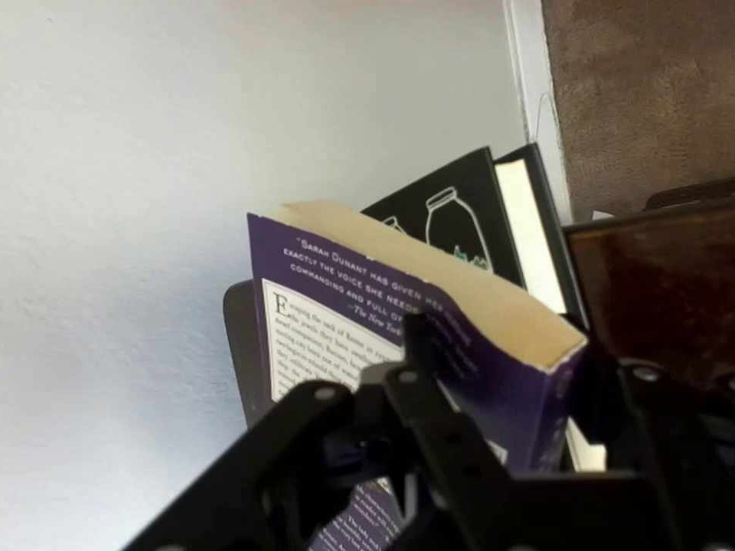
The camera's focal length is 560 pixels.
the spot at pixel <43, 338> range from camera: 59 centimeters
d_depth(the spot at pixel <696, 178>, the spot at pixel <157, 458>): 27 centimeters
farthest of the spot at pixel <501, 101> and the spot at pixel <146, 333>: the spot at pixel <501, 101>
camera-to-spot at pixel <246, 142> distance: 74 centimeters
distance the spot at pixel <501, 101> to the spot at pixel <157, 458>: 84 centimeters
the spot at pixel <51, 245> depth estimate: 60 centimeters
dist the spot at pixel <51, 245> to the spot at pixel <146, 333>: 13 centimeters
